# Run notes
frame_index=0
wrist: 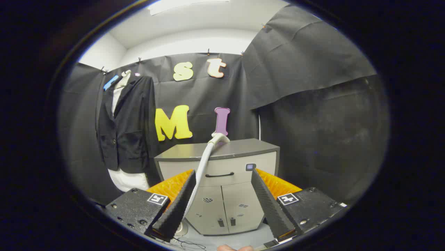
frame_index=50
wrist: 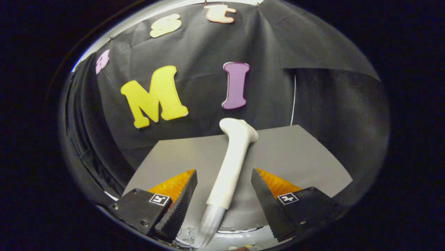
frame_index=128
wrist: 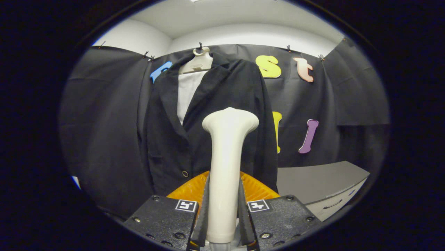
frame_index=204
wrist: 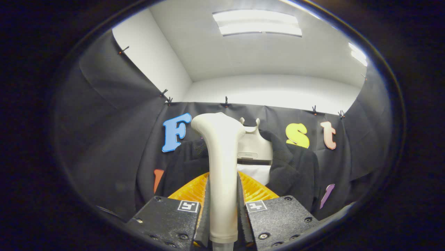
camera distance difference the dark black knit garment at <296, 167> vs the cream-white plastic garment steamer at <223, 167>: 7 centimeters
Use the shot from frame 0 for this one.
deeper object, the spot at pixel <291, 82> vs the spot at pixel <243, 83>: the spot at pixel <243, 83>
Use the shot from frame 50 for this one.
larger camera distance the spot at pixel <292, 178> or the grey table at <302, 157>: the grey table at <302, 157>
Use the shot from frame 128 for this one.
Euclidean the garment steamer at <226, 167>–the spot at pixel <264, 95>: 28 centimeters
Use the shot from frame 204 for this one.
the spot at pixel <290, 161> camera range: 19 centimeters
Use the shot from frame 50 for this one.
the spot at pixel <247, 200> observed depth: 13 centimeters
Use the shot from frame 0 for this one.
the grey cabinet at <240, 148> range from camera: 48 centimeters
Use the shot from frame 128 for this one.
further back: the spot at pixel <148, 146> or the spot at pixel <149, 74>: the spot at pixel <149, 74>
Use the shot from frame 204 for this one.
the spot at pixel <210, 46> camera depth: 121 centimeters
